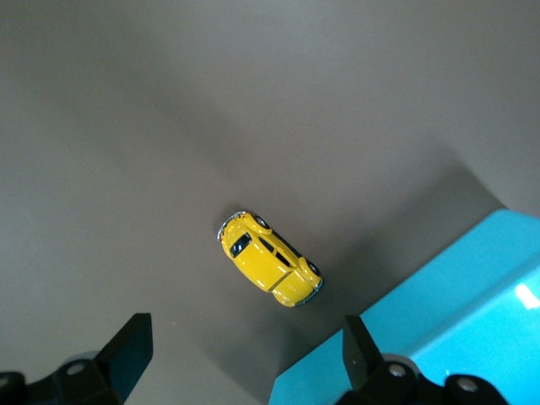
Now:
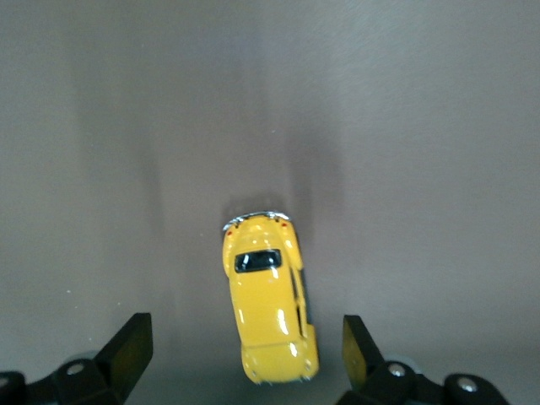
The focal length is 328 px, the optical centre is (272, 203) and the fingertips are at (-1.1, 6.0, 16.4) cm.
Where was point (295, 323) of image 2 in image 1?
[282, 264]
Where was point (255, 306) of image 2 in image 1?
[259, 268]
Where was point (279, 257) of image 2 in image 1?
[249, 236]
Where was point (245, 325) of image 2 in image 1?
[262, 282]
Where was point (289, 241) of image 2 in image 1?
[252, 223]
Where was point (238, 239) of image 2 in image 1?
[226, 240]
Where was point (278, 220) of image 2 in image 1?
[240, 216]
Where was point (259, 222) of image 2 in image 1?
[231, 224]
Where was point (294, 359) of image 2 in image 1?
[302, 281]
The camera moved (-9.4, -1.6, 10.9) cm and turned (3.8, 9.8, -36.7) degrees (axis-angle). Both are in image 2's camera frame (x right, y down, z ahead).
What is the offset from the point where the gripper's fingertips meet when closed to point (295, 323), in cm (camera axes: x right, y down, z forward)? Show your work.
Same point in image 1: (282, 264)
Lens distortion: small
Corrected for the turn = (282, 264) rotated by (-3.8, -9.8, 36.7) degrees = (182, 263)
Shift in x = 182 - 295 = -113 px
Pixels from centre = 182 - 272 = -90 px
Depth = (focal length * move right - pixels from centre * move ahead) / shift = (328 * (-9.4) - (-90) * 10.9) / (-113) = (-3083.2 - (-981)) / (-113) = -2102.2 / (-113) = 18.6 cm
Right of the camera = (x - centre x) * depth / focal length = (295 - 272) * 18.6 / 328 = 1.3 cm
Down from the camera = (y - centre y) * depth / focal length = (323 - 203) * 18.6 / 328 = 6.8 cm
Offset = (right, down, depth) - fingertips = (1.3, 6.8, 18.6) - (-1.1, 6.0, 16.4) = (2.4, 0.8, 2.2) cm
Between the fingers? no
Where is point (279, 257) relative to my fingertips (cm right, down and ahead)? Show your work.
Same point in image 1: (249, 236)
Lens distortion: small
Corrected for the turn = (249, 236) rotated by (-3.8, -9.8, 36.7) degrees = (172, 219)
Shift in x = 172 - 279 = -107 px
Pixels from centre = 172 - 272 = -100 px
Depth = (focal length * move right - pixels from centre * move ahead) / shift = (328 * (-9.4) - (-100) * 10.9) / (-107) = (-3083.2 - (-1090)) / (-107) = -1993.2 / (-107) = 18.6 cm
Right of the camera = (x - centre x) * depth / focal length = (279 - 272) * 18.6 / 328 = 0.4 cm
Down from the camera = (y - centre y) * depth / focal length = (257 - 203) * 18.6 / 328 = 3.1 cm
Offset = (right, down, depth) - fingertips = (0.4, 3.1, 18.6) - (-1.1, 6.0, 16.4) = (1.5, -2.9, 2.2) cm
Between the fingers? no
